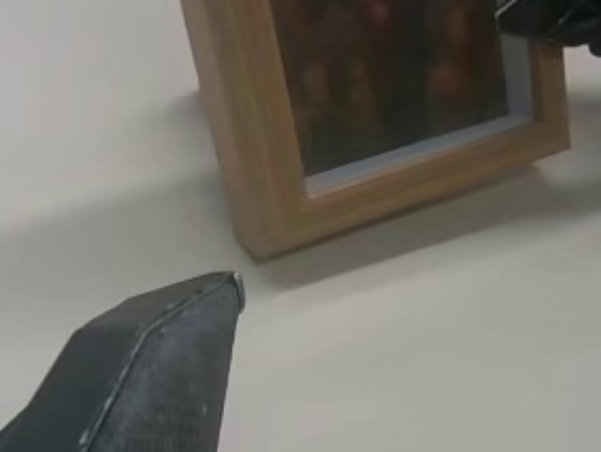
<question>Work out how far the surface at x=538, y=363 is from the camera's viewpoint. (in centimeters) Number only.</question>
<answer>22.8</answer>
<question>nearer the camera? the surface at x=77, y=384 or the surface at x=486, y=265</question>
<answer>surface at x=77, y=384</answer>
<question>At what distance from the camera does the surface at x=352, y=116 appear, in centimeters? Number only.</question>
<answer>25.3</answer>
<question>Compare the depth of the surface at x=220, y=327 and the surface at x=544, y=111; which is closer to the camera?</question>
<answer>surface at x=220, y=327</answer>
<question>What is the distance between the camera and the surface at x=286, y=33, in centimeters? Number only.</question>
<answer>23.7</answer>
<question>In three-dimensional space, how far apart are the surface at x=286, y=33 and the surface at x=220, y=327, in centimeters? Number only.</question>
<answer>15.7</answer>
